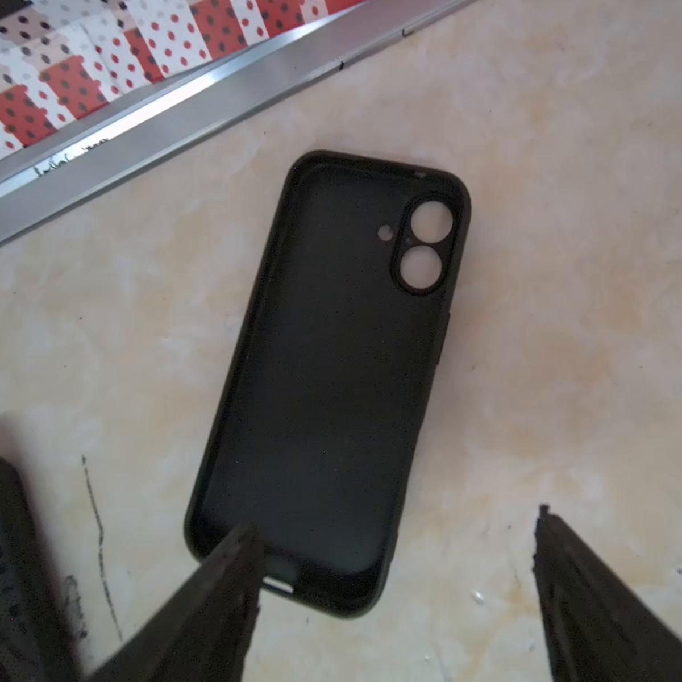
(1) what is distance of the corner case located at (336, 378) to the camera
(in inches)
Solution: 5.7 inches
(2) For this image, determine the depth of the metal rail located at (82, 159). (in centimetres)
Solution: 18.6 centimetres
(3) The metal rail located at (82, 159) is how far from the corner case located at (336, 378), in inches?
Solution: 6.6 inches
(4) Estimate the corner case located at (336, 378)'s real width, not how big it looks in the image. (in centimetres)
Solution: 7.5 centimetres
